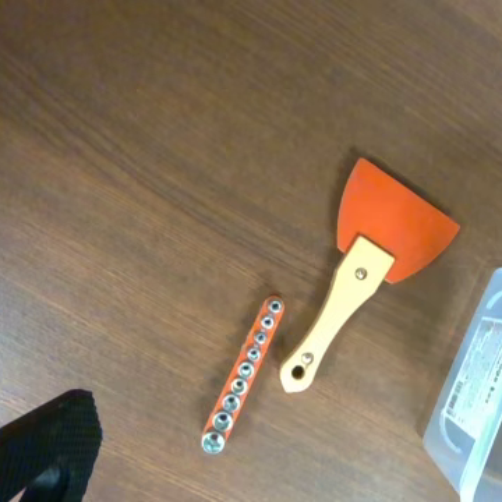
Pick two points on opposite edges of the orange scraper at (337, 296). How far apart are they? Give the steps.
Physical span ≈ 17.6 cm
Edges: (280, 378), (410, 192)
Span in pixels = √((410 - 280)² + (378 - 192)²) = 227 px
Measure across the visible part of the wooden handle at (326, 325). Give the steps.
Physical span ≈ 12.8 cm
Edges: (286, 389), (377, 247)
Span in pixels = √((377 - 286)² + (389 - 247)²) = 169 px
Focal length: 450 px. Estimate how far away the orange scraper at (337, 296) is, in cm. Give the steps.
Distance = focal length × physical span / span in pixels = 450 × 17.6 / 227 = 34.9 cm
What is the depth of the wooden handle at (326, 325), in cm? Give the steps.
Distance = focal length × physical span / span in pixels = 450 × 12.8 / 169 = 34.1 cm
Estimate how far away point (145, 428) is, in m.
0.34
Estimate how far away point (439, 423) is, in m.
0.34
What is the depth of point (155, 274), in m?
0.34
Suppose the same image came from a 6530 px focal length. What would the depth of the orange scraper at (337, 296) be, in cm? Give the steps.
Distance = focal length × physical span / span in pixels = 6530 × 17.6 / 227 = 506.3 cm
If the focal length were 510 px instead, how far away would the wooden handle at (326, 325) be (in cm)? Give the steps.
Distance = focal length × physical span / span in pixels = 510 × 12.8 / 169 = 38.6 cm
